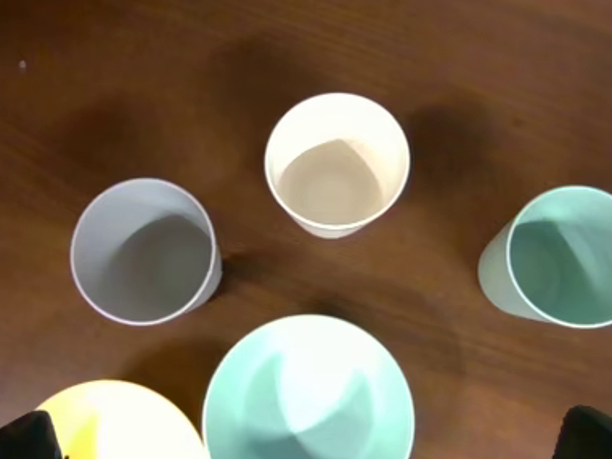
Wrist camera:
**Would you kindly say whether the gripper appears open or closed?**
The gripper appears to be open, as its dark tips are far apart at the lower left and lower right edges.

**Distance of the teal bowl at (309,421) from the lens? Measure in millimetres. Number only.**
334

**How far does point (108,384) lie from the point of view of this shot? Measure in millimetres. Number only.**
299

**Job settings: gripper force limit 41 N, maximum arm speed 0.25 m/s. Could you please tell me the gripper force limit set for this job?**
The gripper force limit for this job is 41 N.

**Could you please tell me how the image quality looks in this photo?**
The photo is brightly lit but somewhat soft, with some of the pale surfaces looking washed out.

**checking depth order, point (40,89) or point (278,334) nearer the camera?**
point (278,334)

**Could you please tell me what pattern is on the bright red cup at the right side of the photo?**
The cup at the right side is actually pale green rather than red, and it looks plain with no pattern.

